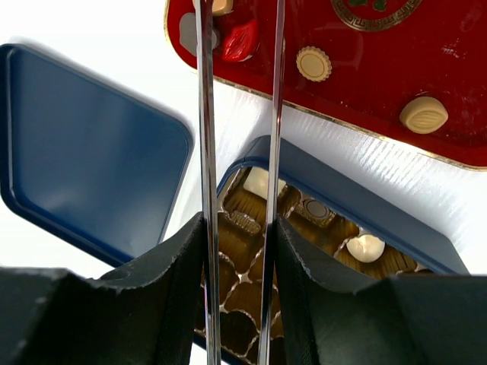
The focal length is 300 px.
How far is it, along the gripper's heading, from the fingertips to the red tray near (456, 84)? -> 8.1 centimetres
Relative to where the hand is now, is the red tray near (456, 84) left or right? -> right
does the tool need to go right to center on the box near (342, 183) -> yep
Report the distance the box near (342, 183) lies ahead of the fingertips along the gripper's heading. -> 5.0 centimetres
